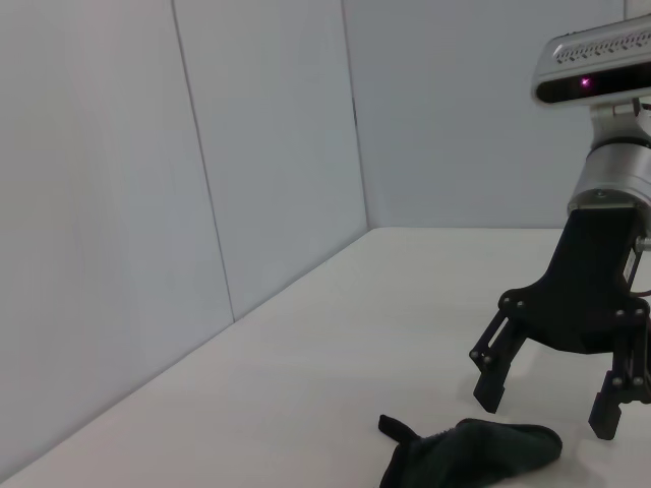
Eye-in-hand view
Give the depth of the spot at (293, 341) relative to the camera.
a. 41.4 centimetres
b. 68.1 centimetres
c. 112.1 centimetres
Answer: b. 68.1 centimetres
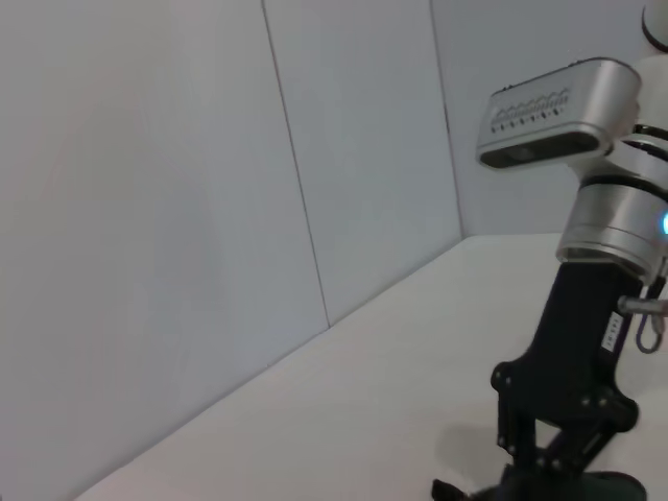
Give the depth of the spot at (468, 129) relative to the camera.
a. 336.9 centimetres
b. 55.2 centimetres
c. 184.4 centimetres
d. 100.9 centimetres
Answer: d. 100.9 centimetres
